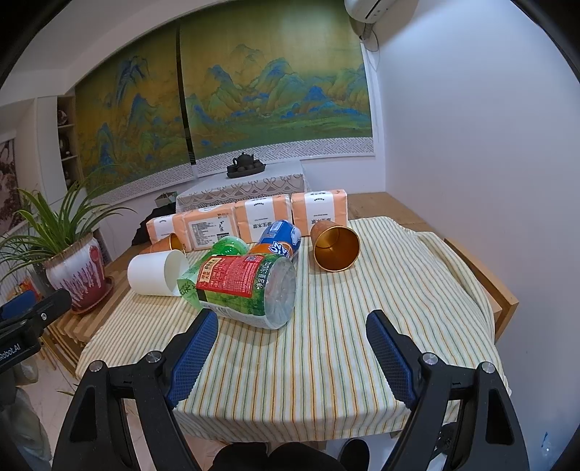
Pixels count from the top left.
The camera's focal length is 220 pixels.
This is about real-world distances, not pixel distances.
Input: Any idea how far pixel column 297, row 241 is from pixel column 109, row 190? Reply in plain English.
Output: They're about 243.4 centimetres apart.
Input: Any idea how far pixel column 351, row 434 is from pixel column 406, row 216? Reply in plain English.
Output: They're about 136.7 centimetres apart.
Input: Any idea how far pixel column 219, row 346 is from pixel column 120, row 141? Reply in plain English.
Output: They're about 231.5 centimetres apart.
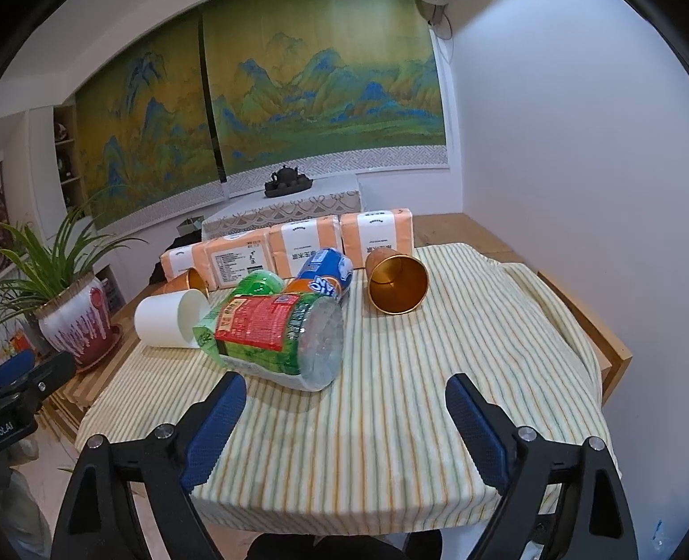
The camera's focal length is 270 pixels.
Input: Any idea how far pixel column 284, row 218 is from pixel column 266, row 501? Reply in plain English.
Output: They're about 105.9 centimetres apart.
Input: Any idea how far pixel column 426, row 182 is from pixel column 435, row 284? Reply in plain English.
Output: They're about 153.5 centimetres apart.
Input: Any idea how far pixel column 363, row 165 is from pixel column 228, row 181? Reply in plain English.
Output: They're about 91.6 centimetres apart.
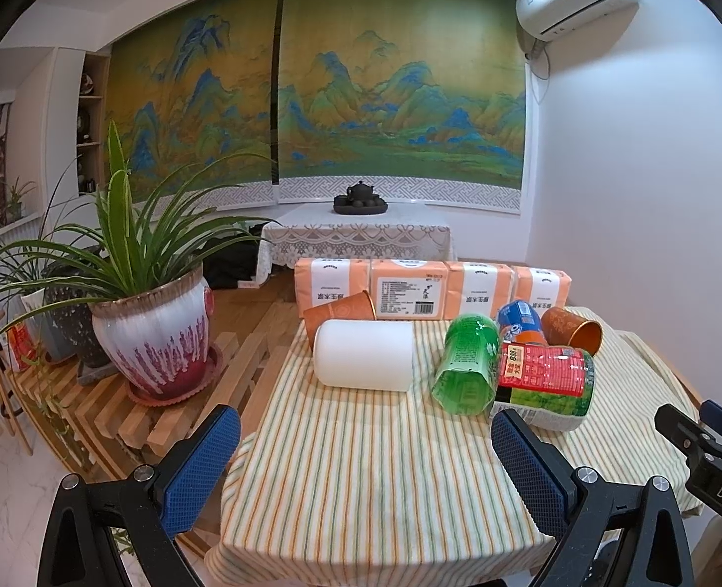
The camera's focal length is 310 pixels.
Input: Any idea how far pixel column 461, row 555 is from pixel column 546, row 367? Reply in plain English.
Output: They're about 17.5 centimetres apart.
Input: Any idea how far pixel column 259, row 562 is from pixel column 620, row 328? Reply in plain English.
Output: They're about 135.5 centimetres apart.
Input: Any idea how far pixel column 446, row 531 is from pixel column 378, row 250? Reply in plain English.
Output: They're about 101.8 centimetres apart.
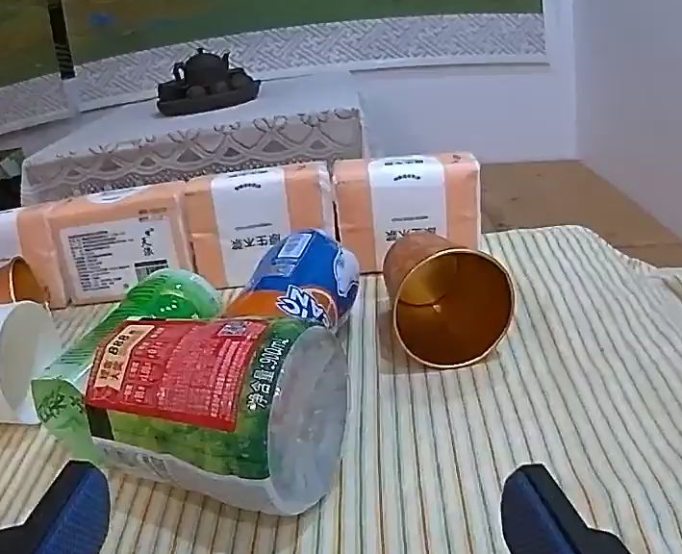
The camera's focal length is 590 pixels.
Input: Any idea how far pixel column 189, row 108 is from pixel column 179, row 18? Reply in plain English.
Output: They're about 57.0 centimetres apart.
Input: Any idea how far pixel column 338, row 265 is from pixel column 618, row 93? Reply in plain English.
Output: They're about 142.4 centimetres apart.
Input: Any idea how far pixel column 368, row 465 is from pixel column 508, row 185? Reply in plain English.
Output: They're about 148.0 centimetres apart.
